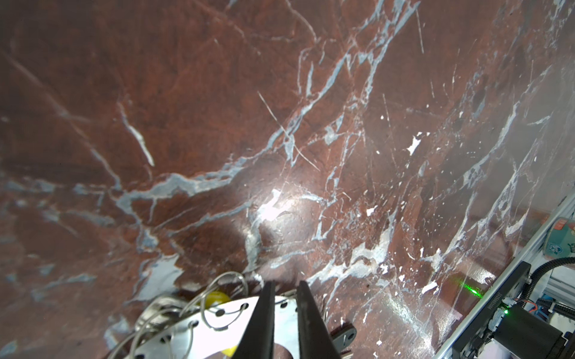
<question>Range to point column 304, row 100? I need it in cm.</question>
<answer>Roughly 9.1cm</answer>
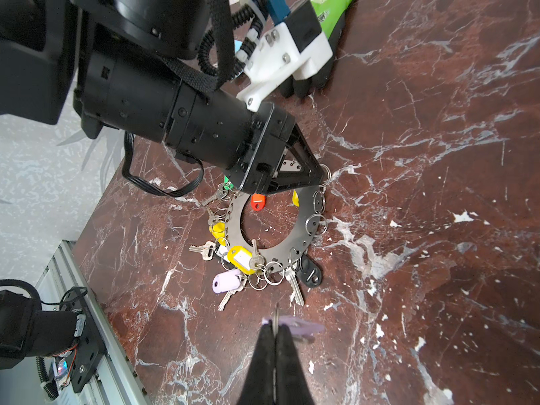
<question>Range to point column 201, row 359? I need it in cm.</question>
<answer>Roughly 26.5cm</answer>
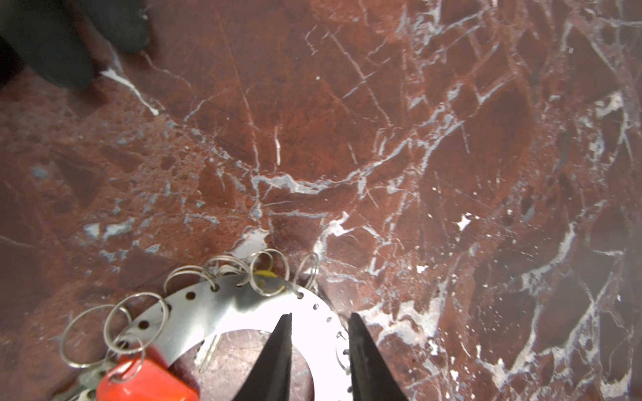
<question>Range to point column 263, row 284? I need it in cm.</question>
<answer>Roughly 12.2cm</answer>
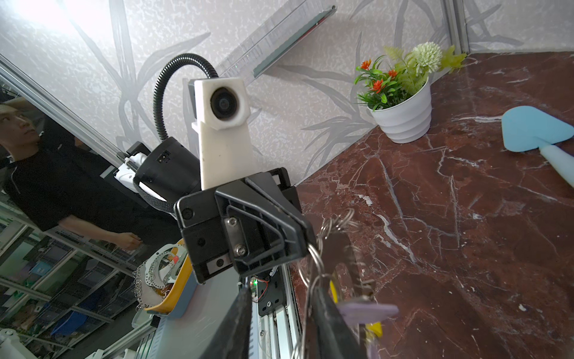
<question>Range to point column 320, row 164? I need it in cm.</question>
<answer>Roughly 76.7cm</answer>
